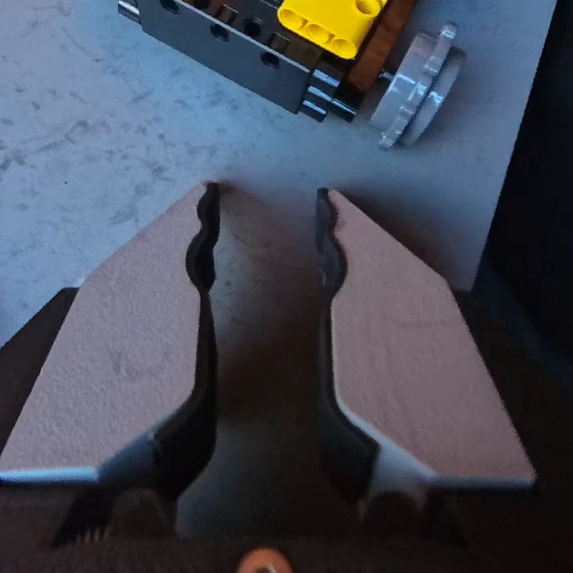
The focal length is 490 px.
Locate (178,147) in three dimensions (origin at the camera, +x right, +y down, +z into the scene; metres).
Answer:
(-0.035, -0.046, 0.152)

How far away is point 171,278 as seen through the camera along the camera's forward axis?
96mm

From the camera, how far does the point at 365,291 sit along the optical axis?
3.72 inches

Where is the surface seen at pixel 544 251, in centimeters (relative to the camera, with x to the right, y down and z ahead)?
(12.5, -2.0, 24.4)

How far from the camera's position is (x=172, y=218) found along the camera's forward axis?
0.368ft

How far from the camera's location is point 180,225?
0.110m

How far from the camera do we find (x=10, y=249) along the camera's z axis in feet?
0.460

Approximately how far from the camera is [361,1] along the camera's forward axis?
0.417ft

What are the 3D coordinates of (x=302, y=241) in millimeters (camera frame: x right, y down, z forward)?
(5, -16, 154)

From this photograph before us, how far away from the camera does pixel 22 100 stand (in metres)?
0.146

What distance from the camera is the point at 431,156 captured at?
16.5cm

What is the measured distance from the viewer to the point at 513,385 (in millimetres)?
78
